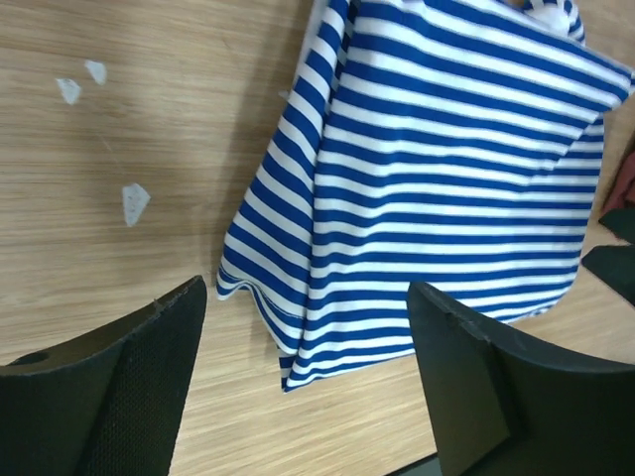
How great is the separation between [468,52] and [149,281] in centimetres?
15.6

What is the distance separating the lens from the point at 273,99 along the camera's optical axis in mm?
154

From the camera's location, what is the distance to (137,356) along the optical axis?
8.9 cm

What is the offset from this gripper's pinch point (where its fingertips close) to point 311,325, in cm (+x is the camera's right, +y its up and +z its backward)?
(0.0, -1.8, -1.6)

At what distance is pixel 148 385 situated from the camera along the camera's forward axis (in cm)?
9.5

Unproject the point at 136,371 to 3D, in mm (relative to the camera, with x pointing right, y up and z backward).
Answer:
(-42, -30, -89)

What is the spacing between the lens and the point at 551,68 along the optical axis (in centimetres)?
17.2

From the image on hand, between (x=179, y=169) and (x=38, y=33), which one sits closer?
(x=38, y=33)

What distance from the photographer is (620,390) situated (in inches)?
1.92

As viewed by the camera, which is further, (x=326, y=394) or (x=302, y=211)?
(x=326, y=394)

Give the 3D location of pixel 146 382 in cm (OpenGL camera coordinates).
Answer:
(-4.2, -3.5, -9.5)

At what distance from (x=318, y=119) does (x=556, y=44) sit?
114 mm

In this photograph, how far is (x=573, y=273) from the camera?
238mm

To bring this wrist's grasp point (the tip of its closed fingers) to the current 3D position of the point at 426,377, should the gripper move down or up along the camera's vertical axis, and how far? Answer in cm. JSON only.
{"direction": "down", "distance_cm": 2.6}

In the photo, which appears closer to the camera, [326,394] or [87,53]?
[87,53]

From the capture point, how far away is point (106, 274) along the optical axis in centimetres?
14.7

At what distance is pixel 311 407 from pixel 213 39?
0.195m

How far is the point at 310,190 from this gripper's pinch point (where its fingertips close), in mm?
37

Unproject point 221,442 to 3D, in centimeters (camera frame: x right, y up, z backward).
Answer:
(-5.1, -10.7, -20.4)

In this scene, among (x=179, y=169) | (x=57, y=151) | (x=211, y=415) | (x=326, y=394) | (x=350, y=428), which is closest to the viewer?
(x=57, y=151)

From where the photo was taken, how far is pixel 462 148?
0.579 ft

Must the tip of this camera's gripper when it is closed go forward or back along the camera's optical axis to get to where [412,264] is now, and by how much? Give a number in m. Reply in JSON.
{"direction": "forward", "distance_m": 0.038}

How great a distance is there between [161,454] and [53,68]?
0.386 ft

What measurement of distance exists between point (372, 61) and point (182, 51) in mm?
66

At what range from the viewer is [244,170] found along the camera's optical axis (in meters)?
0.158

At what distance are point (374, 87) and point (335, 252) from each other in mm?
67

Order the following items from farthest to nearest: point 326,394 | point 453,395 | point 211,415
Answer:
point 326,394, point 211,415, point 453,395
